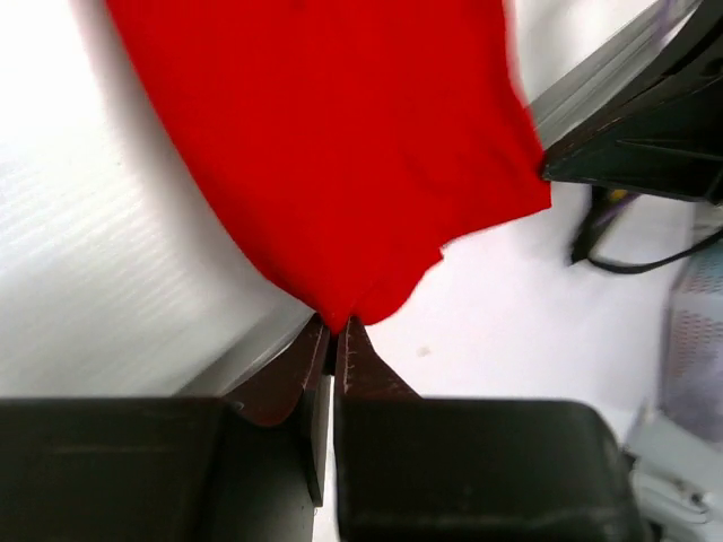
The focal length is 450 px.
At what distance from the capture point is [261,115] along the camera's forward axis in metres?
0.156

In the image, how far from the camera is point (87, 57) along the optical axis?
121 millimetres

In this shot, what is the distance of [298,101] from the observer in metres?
0.165

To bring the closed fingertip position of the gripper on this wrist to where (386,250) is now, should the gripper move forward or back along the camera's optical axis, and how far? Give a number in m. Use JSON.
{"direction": "forward", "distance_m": 0.057}

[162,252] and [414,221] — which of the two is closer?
[162,252]

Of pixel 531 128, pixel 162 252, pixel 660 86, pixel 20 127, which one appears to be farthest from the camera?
pixel 531 128

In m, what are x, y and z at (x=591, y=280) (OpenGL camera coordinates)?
(0.220, -0.005, -0.406)

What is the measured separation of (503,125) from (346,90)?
0.356 ft

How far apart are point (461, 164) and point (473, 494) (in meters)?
0.222

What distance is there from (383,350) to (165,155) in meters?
0.138

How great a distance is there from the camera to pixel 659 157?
22.8 centimetres

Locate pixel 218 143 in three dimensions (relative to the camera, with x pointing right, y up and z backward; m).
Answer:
(-0.045, 0.044, -0.147)

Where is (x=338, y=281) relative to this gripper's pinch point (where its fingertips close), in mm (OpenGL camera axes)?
(-1, 14, -31)

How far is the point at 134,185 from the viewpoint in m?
0.135

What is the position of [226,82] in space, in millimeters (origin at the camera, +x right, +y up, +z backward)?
(-42, 63, -145)

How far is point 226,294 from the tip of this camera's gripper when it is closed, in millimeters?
45

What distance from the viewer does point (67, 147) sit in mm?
121

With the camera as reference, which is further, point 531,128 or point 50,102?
point 531,128

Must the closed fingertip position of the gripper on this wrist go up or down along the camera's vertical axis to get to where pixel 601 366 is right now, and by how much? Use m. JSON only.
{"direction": "down", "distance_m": 0.083}

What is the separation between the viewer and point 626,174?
0.777ft

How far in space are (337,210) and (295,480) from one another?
0.427ft

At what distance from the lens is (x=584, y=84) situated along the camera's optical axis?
1.062 ft

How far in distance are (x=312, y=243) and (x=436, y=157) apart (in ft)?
0.290

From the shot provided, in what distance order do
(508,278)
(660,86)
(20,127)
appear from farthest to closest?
(508,278) > (660,86) > (20,127)

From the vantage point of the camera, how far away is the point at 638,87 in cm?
22.3

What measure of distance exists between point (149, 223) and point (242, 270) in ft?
0.125

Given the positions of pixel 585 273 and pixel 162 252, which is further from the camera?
pixel 585 273
